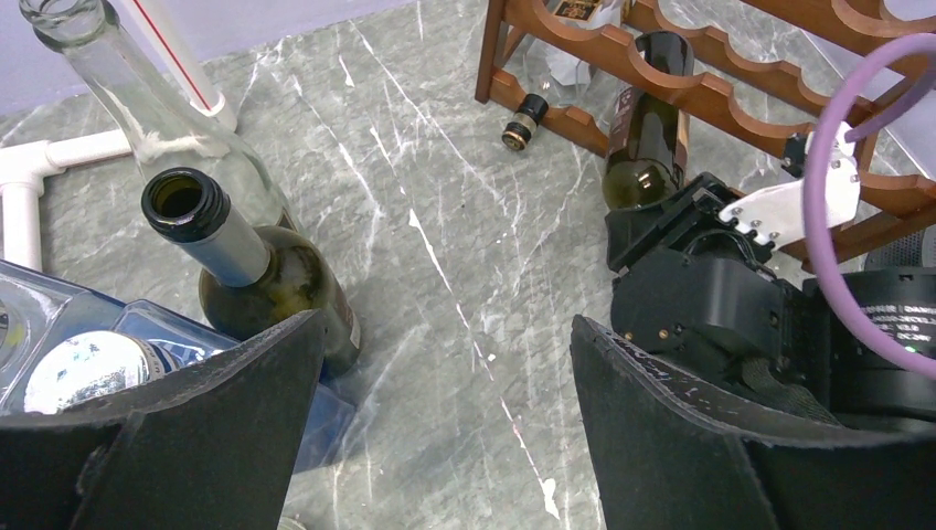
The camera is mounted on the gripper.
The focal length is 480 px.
[request] Scanning this photo from top to bottom, which of the brown label at (618, 129) or the bottle at (267, 281) do you reach last?
[reply] The bottle.
[request] Is pulling the bottle at (267, 281) to the right in the photo a way to move it away from the brown label at (618, 129)?
[reply] No.
[request] If the brown label at (618, 129) were slid straight toward the bottle at (267, 281), would it move left or right across the image?
[reply] Left.
[request] If this photo were converted to a disparity image with closer points shown lighter, which would be lighter, the brown label at (618, 129) or the bottle at (267, 281)?
[reply] The bottle.
[request] Would the wine rack at (852, 22) get closer to the centre if the camera's view shifted left?
[reply] No.
